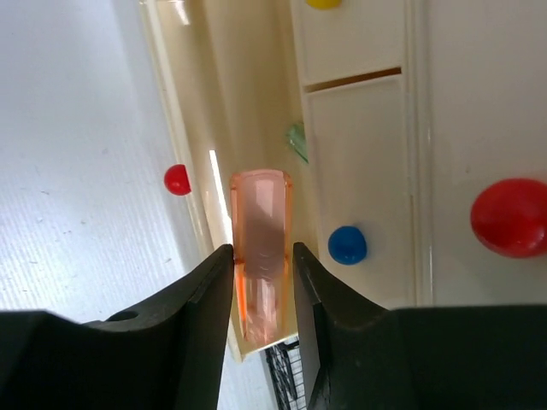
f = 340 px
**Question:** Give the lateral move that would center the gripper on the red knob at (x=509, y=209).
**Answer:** 5.8 cm to the right.

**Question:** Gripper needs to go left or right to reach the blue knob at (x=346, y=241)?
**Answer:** Right.

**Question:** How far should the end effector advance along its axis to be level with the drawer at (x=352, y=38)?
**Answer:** 5.1 cm.

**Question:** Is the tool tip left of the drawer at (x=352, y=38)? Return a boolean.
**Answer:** True

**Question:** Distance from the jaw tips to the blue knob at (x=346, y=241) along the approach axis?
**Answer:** 0.8 cm.

